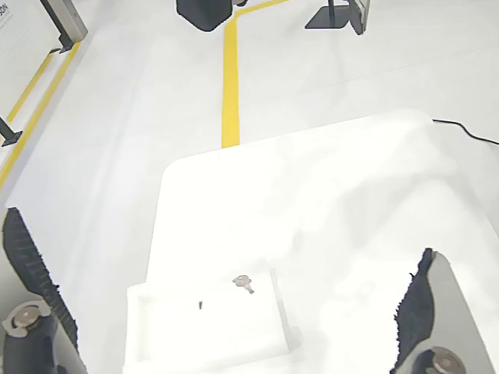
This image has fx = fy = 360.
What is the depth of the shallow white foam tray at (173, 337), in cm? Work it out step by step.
Physical size ≈ 25.5 cm
Edges: (126, 336), (281, 309)
Apparent size = sqrt((281 - 126)^2 + (336 - 309)^2) = 157 px
Depth = focal length * physical size / apparent size = 360 * 25.5 / 157 = 58.5 cm
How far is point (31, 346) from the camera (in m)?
0.08
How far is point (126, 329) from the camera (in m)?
1.41
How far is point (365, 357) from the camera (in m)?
0.50
